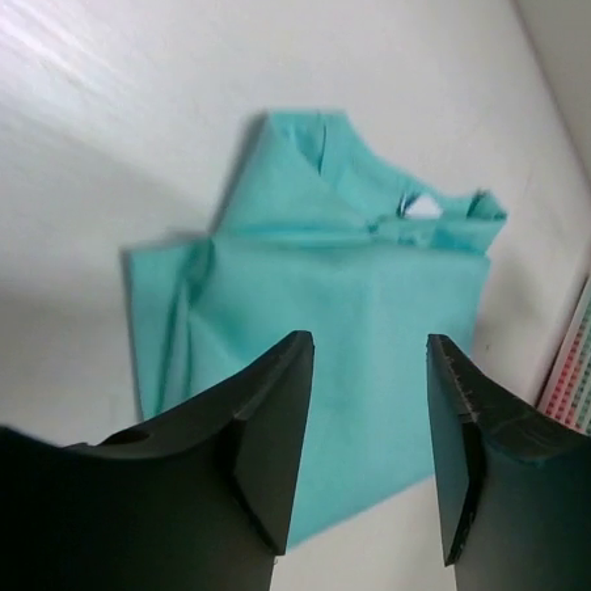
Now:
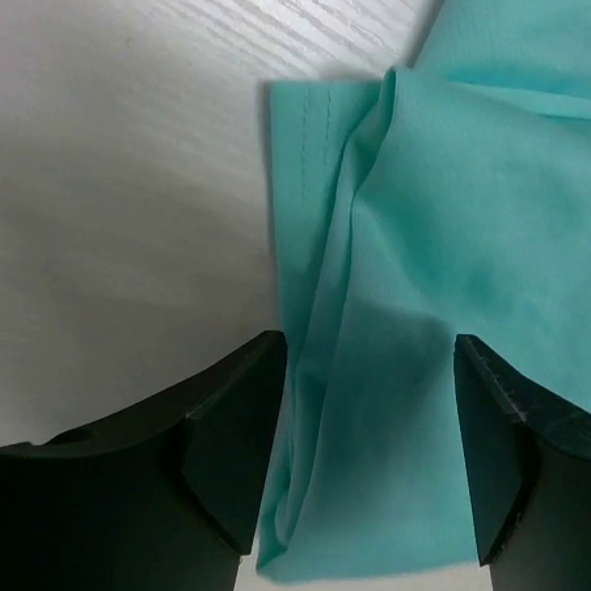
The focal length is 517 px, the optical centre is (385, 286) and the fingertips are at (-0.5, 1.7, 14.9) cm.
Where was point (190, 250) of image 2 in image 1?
[72, 368]
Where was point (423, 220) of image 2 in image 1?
[237, 321]
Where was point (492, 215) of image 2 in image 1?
[279, 311]
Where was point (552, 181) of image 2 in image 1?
[312, 285]
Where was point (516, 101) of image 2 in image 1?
[286, 239]
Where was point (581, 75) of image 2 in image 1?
[321, 221]
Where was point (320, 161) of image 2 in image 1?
[164, 292]
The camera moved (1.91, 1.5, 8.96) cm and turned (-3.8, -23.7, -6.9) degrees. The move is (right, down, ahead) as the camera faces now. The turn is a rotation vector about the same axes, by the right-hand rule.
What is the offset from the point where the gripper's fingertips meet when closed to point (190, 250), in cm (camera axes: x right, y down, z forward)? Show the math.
In image 1: (72, 368)
Lens distortion: small
Without the rotation = (72, 368) rotated by (3.8, 23.7, 6.9) degrees = (313, 303)
Parallax in x = 313 - 190 = 123 px
Pixels from centre = 313 - 385 = -72 px
Depth = (focal length * move right - pixels from centre * move ahead) / parallax = (517 * 1.91 - (-72) * 8.96) / 123 = (987.47 - (-645.12)) / 123 = 1632.59 / 123 = 13.3 cm
Right of the camera = (x - centre x) * depth / focal length = (190 - 385) * 13.3 / 517 = -5.0 cm
Down from the camera = (y - centre y) * depth / focal length = (250 - 286) * 13.3 / 517 = -0.9 cm
Offset = (right, down, depth) - fingertips = (-5.0, -0.9, 13.3) - (-0.5, 1.7, 14.9) = (-4.5, -2.6, -1.6) cm
Between the fingers? no
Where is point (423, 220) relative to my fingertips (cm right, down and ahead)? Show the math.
In image 1: (237, 321)
Lens distortion: small
Without the rotation = (237, 321) rotated by (3.8, 23.7, 6.9) degrees = (454, 281)
Parallax in y = 281 - 220 = 61 px
Pixels from centre = 281 - 286 = -5 px
Depth = (focal length * move down - pixels from centre * move ahead) / parallax = (517 * 1.5 - (-5) * 8.96) / 61 = (775.5 - (-44.8)) / 61 = 820.3 / 61 = 13.4 cm
Right of the camera = (x - centre x) * depth / focal length = (423 - 385) * 13.4 / 517 = 1.0 cm
Down from the camera = (y - centre y) * depth / focal length = (220 - 286) * 13.4 / 517 = -1.7 cm
Offset = (right, down, depth) - fingertips = (1.0, -1.7, 13.4) - (-0.5, 1.7, 14.9) = (1.5, -3.4, -1.5) cm
Between the fingers? no
